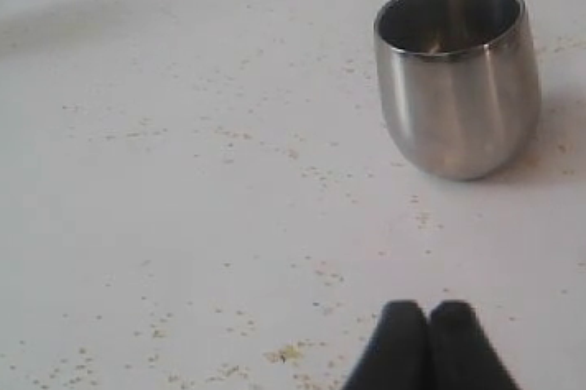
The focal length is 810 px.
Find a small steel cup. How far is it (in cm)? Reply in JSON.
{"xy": [453, 37], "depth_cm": 39.1}
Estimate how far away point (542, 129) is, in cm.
39.8
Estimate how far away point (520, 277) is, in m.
0.323
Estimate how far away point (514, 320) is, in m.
0.306
